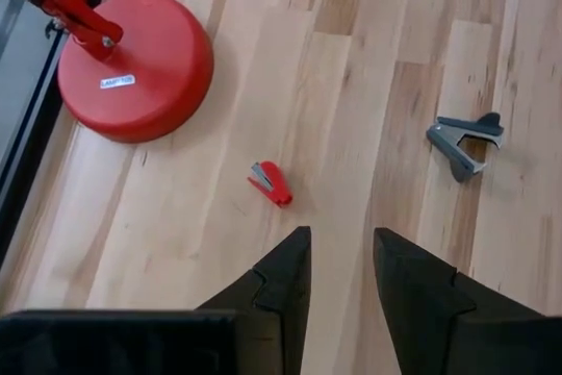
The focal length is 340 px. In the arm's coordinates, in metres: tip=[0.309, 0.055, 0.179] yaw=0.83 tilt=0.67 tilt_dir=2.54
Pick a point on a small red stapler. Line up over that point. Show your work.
Small red stapler: pixel (272, 183)
Going straight down, the gripper lands at: (349, 280)
Offset right in the picture ≈ -0.061 m
Offset up in the picture ≈ 0.078 m
Picture right, in the arm's axes = (cos(yaw), sin(yaw)) = (cos(0.83), sin(0.83)) = (0.675, 0.738)
Picture up, in the arm's axes = (-sin(yaw), cos(yaw)) = (-0.738, 0.675)
Move = offset right × picture right + offset up × picture up = -0.061 × (0.675, 0.738) + 0.078 × (-0.738, 0.675) = (-0.099, 0.008) m
New position = tip + move = (0.309, 0.055) + (-0.099, 0.008) = (0.210, 0.063) m
Distance to move = √((-0.099)² + 0.008²) = 0.099 m
Lined up before the move (within 0.02 m)? 0.099 ≥ 0.02, so no
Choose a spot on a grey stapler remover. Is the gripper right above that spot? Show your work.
Grey stapler remover: pixel (446, 134)
Going straight down, the gripper lands at: (349, 280)
Offset right in the picture ≈ 0.084 m
Offset up in the picture ≈ 0.113 m
Picture right, in the arm's axes = (cos(yaw), sin(yaw)) = (cos(0.83), sin(0.83)) = (0.675, 0.738)
Picture up, in the arm's axes = (-sin(yaw), cos(yaw)) = (-0.738, 0.675)
Move = offset right × picture right + offset up × picture up = 0.084 × (0.675, 0.738) + 0.113 × (-0.738, 0.675) = (-0.027, 0.138) m
New position = tip + move = (0.309, 0.055) + (-0.027, 0.138) = (0.282, 0.193) m
Distance to move = √((-0.027)² + 0.138²) = 0.141 m
Lined up (within 0.02 m)? 0.141 ≥ 0.02, so no
